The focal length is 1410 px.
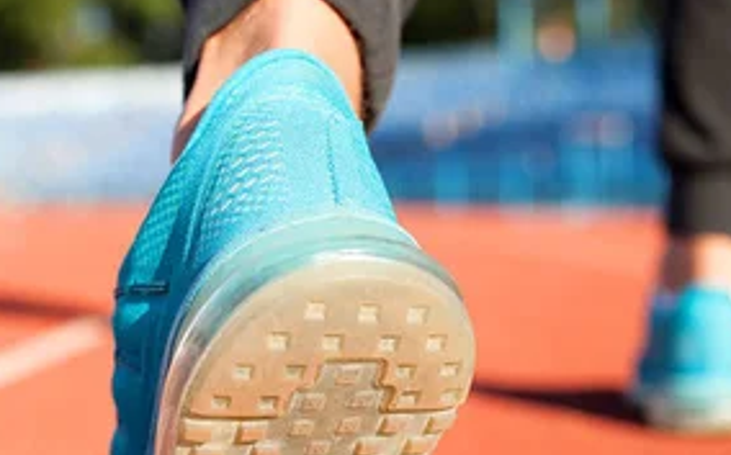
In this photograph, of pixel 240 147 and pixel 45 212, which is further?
pixel 45 212

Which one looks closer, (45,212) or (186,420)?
(186,420)

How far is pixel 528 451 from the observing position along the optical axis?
77.8 inches

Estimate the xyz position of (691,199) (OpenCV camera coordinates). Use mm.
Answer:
(458, -40, 1965)

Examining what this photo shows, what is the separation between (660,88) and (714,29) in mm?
126

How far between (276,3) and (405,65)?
22.6 m

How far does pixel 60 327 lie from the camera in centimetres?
362

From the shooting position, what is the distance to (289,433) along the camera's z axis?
36.3 inches

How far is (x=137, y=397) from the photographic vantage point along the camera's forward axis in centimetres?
104

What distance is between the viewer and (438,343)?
899 mm

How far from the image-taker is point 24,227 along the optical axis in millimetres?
11298

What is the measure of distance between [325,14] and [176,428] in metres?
0.36

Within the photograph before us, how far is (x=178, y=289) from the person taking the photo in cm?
96

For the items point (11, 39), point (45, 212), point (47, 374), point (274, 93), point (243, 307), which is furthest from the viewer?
point (11, 39)

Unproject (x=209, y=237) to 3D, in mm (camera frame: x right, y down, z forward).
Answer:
(-103, 7, 946)

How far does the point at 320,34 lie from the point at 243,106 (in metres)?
0.11

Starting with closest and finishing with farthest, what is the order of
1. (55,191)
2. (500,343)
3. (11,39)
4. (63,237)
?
(500,343)
(63,237)
(55,191)
(11,39)

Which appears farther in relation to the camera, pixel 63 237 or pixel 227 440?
pixel 63 237

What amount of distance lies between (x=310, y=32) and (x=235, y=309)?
0.30m

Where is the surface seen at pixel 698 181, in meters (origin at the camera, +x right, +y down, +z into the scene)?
(0.47, -0.07, 1.95)

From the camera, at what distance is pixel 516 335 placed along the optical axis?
3.53 metres

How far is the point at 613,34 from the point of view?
30.1m

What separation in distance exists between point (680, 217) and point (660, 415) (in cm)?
29
